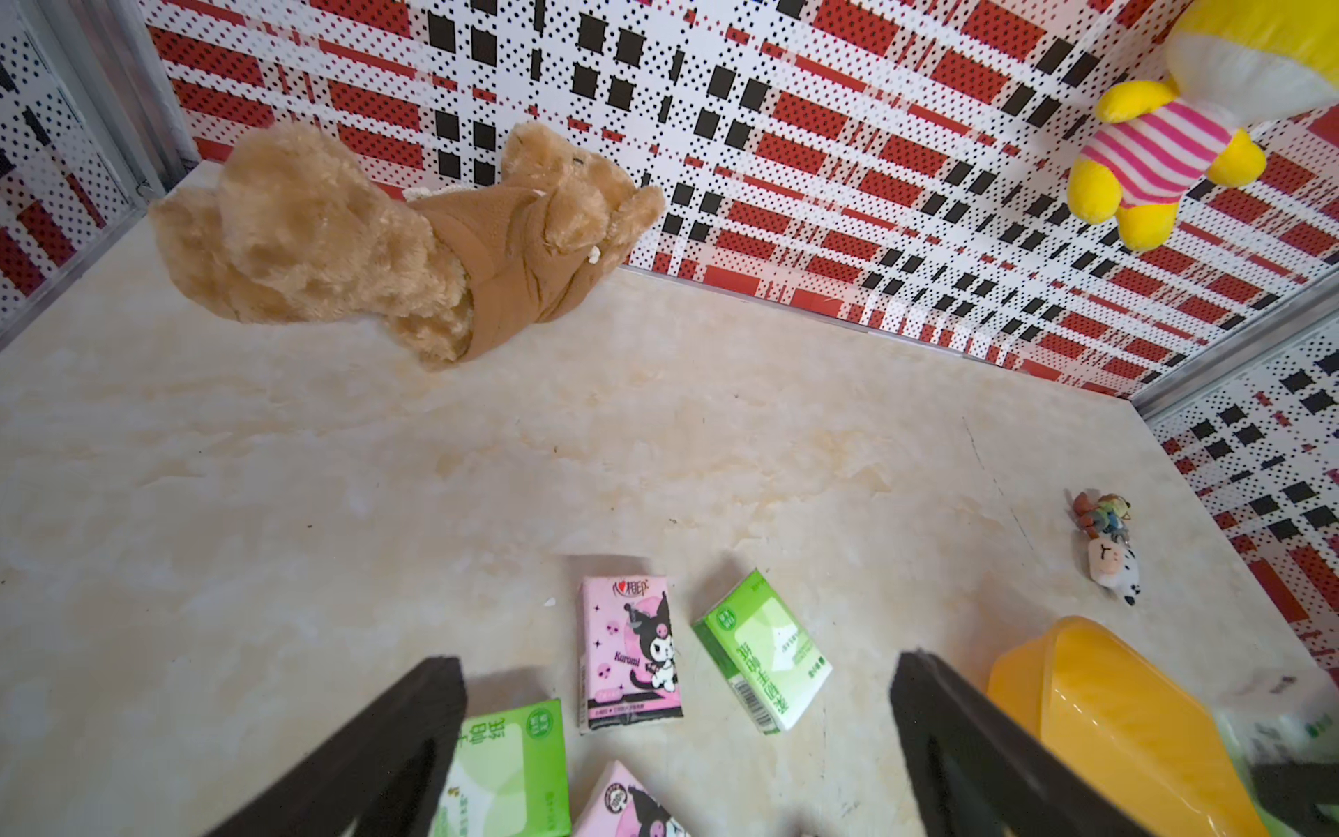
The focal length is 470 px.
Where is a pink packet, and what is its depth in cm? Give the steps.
Location: (630, 653)
Edges: (581, 654), (673, 642)
Size in the image = sqrt((673 - 581)^2 + (654 - 642)^2) = 93 px
Actual size ≈ 5.2 cm
Distance = focal length * actual size / size in the image = 470 * 5.2 / 93 = 26.3 cm
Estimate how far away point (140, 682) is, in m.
0.214
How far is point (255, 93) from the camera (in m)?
0.388
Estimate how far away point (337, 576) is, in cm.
26.0
